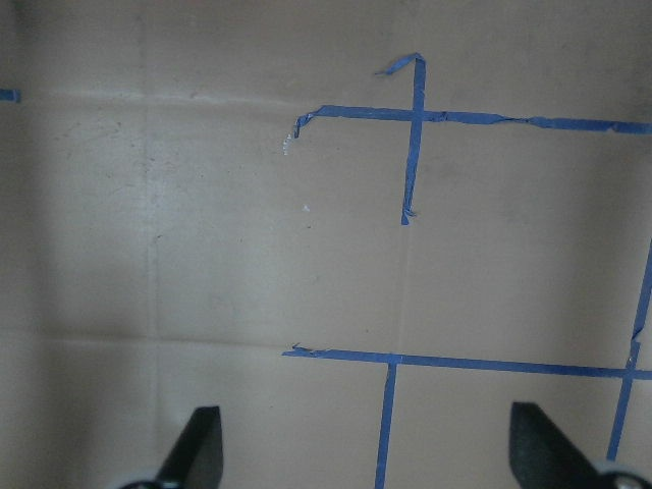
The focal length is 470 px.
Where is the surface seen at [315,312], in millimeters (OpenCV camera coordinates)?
(-13, 68, 479)

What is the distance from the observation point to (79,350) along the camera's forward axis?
0.496 metres

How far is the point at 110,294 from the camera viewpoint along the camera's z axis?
48.2cm

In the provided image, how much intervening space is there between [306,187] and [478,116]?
0.564 feet

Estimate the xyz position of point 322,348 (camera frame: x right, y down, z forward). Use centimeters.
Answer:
(-0.6, 10.7, 48.7)

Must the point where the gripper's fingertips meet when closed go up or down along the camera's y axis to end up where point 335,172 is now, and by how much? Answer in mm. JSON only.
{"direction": "up", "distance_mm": 126}

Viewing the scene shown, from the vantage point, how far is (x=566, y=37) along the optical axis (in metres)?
0.418

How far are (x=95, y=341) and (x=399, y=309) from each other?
31.7cm

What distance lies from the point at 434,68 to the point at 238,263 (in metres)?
0.260

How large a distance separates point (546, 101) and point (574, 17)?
73 mm

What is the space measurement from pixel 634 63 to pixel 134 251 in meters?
0.498

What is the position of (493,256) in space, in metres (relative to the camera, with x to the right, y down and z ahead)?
(0.161, 0.011, 0.461)

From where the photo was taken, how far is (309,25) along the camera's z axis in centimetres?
42.3

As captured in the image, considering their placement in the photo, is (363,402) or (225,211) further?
(363,402)

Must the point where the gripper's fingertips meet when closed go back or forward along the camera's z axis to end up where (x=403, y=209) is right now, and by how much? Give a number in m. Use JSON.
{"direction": "forward", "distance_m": 0.295}

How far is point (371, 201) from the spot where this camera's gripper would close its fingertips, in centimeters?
31.2

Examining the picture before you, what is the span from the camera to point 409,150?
17.44 inches

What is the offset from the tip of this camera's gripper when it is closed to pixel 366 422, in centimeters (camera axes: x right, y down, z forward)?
(2.9, 13.1, 34.2)

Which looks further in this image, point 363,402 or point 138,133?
point 363,402

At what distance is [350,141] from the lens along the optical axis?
0.443 metres

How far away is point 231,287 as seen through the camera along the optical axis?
0.477 meters

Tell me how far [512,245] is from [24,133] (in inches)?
18.92

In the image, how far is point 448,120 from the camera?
437mm

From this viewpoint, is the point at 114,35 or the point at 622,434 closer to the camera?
the point at 114,35

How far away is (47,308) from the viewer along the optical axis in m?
0.487
